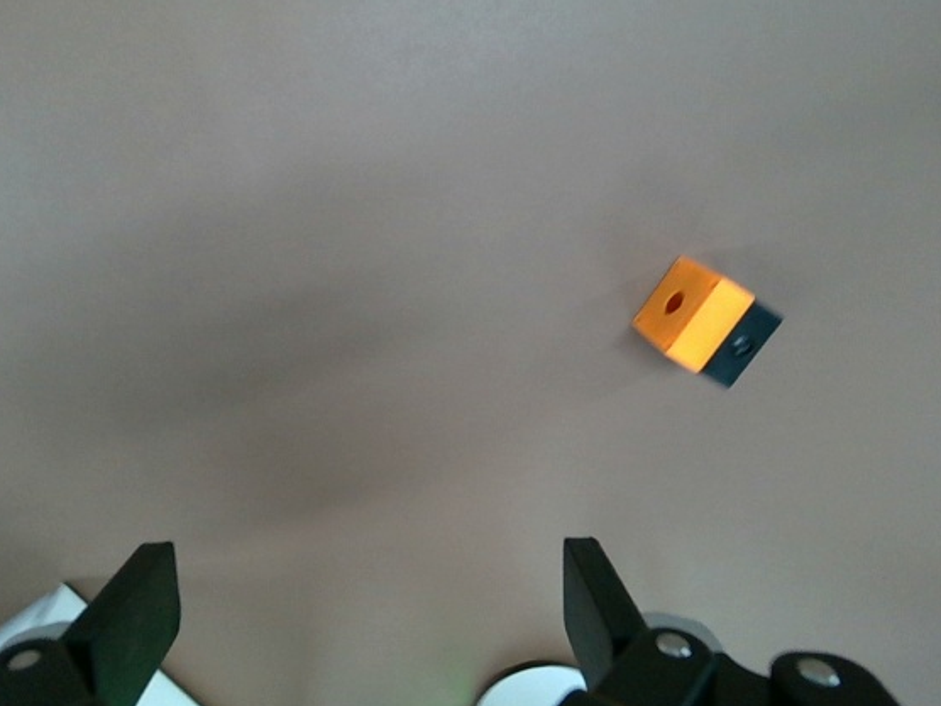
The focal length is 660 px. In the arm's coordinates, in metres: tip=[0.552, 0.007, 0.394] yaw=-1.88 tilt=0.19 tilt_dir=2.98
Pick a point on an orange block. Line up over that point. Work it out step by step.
Orange block: at (698, 307)
Where the gripper would land: (381, 239)
Gap right in the image ≈ 0.244 m
Gap up in the image ≈ -0.043 m
Image right, in the arm's axes = (cos(yaw), sin(yaw)) = (cos(-1.88), sin(-1.88)) = (-0.304, -0.953)
Image up, in the arm's axes = (-sin(yaw), cos(yaw)) = (0.953, -0.304)
Move = gap right * image right + gap up * image up = 0.244 * (-0.304, -0.953) + (-0.043) * (0.953, -0.304) = (-0.115, -0.219) m
Target = tip + move = (0.552, 0.007) + (-0.115, -0.219) = (0.437, -0.212) m
Length of the move = sqrt((-0.115)^2 + (-0.219)^2) = 0.247 m
Lined up before the move (within 0.02 m)? 0.247 >= 0.02, so no
